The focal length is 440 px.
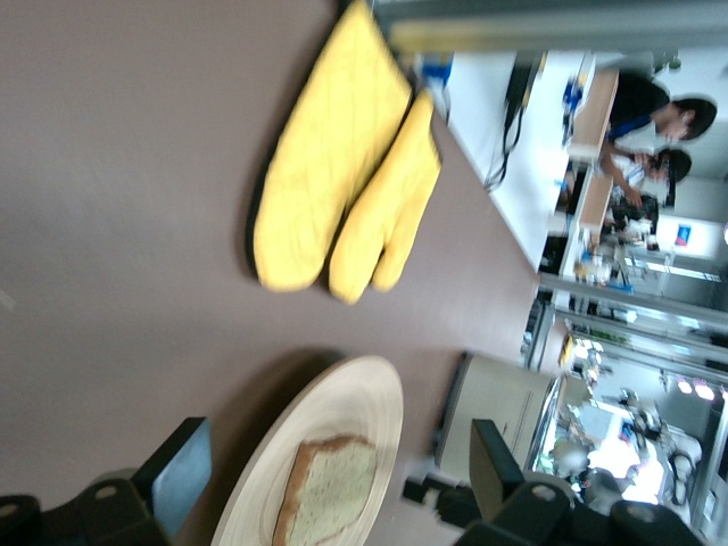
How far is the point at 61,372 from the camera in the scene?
23.1cm

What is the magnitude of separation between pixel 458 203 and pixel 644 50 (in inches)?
15.26

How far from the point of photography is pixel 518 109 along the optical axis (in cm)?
76.2

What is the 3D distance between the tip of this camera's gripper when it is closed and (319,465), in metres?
0.311

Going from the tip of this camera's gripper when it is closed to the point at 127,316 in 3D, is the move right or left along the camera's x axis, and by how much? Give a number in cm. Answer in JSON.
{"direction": "left", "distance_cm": 13.0}

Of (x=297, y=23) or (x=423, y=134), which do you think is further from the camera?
(x=423, y=134)

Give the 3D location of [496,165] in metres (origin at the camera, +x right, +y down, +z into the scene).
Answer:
(0.228, -0.199, 0.777)

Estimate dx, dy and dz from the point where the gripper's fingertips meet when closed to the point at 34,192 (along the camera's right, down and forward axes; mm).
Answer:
(-144, -102, 39)

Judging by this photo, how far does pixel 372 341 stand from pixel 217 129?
32.2 centimetres

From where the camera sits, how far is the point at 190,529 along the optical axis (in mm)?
342

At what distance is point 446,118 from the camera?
56.0 cm

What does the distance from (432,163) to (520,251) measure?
0.700 metres

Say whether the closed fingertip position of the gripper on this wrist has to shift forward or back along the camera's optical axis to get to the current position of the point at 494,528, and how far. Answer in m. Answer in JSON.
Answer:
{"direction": "back", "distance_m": 0.077}

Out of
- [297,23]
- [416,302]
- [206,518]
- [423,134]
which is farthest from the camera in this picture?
[416,302]

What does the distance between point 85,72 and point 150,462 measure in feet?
0.621

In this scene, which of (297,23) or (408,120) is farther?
(408,120)

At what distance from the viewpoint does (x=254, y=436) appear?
1.252 feet

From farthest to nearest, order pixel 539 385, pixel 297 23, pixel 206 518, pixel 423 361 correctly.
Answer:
pixel 539 385
pixel 423 361
pixel 206 518
pixel 297 23

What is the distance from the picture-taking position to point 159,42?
0.773ft

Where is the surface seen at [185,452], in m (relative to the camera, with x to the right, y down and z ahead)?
(-0.055, 0.052, 0.132)

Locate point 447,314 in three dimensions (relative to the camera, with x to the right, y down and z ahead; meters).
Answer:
(0.135, 0.062, 0.743)

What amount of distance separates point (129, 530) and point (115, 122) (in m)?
0.208

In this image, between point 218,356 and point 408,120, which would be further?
point 408,120

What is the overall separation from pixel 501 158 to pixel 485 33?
0.485 meters

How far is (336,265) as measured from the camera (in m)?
0.387

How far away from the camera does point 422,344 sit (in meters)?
0.674

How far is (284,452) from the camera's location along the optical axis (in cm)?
41.9
